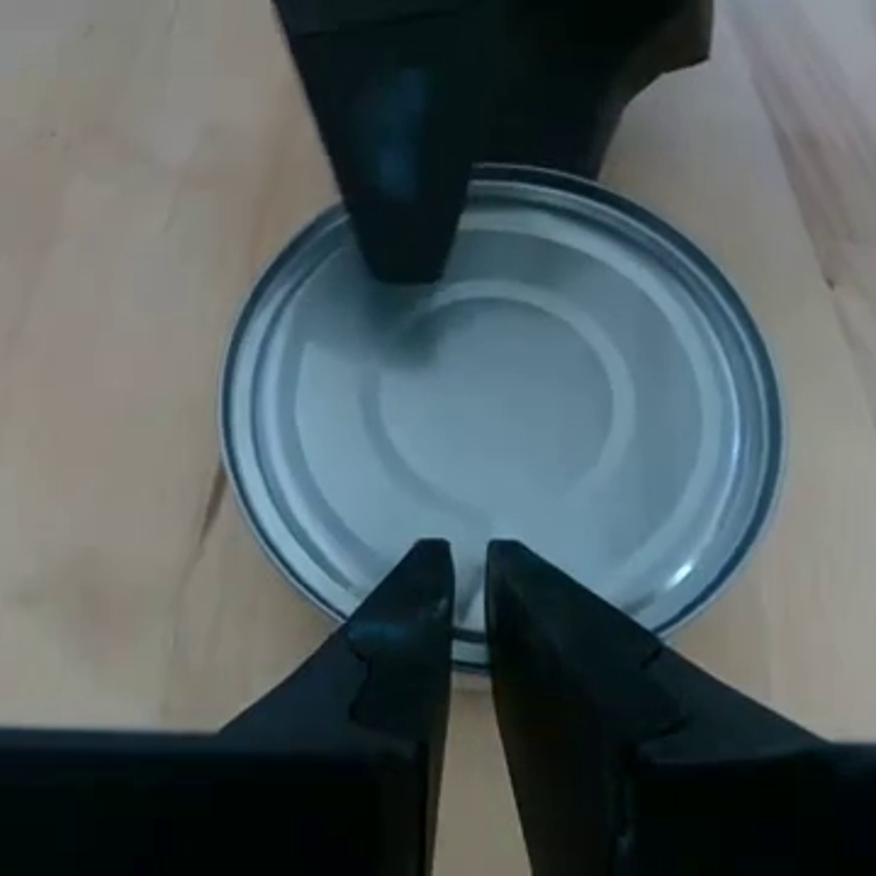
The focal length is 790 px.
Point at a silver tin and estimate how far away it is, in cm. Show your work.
Location: (531, 402)
Edges: (229, 468), (769, 364)
Size in pixels = sqrt((769 - 229)**2 + (468 - 364)**2) = 550 px
Actual size ~ 8.8 cm
Distance from the camera = focal length * actual size / size in pixels = 790 * 8.8 / 550 = 12.6 cm
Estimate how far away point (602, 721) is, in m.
0.061
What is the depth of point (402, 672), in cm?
6.8
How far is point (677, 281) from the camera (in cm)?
13.4
